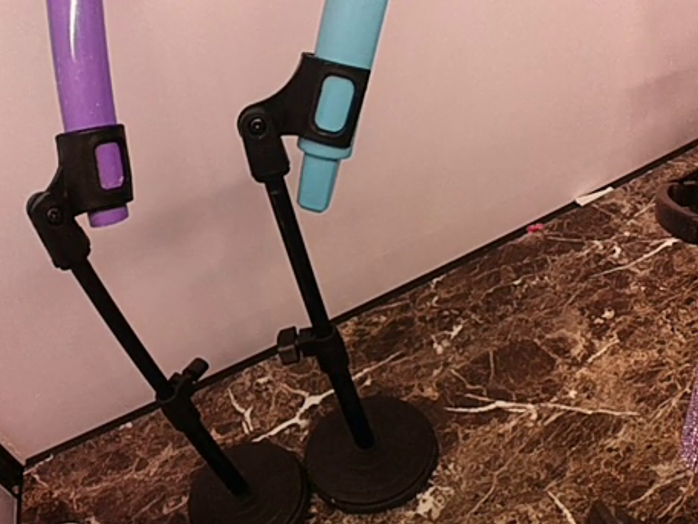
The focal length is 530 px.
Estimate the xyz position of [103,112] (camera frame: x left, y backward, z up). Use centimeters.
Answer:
(13.7, -26.3, 8.2)

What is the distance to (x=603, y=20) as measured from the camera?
0.555 m

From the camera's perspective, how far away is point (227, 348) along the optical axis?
0.574 metres

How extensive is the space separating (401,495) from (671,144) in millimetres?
679

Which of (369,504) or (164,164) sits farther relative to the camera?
(164,164)

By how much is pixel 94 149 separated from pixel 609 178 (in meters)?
0.670

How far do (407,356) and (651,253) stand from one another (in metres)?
0.305

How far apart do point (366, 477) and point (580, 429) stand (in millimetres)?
182

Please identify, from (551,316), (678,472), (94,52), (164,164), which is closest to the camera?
(94,52)

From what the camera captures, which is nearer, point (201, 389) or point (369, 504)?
point (369, 504)

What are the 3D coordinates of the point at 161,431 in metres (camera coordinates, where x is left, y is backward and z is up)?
(0.199, -0.511, -0.177)

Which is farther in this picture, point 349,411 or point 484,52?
point 484,52

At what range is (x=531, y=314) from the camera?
51.4 centimetres

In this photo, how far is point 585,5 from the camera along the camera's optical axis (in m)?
0.536

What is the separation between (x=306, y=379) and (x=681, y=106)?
26.86 inches

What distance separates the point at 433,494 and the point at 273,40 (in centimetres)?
40.7

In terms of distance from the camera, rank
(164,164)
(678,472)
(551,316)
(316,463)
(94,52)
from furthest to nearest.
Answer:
(551,316), (164,164), (316,463), (678,472), (94,52)

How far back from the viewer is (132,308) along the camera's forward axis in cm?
50.8

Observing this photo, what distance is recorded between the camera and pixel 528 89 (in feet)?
1.853

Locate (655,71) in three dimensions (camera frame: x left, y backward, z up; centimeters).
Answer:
(-43.3, -62.5, 27.4)

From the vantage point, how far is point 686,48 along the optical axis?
630 mm

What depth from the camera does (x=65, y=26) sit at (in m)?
0.242

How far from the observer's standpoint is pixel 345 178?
1.748 feet
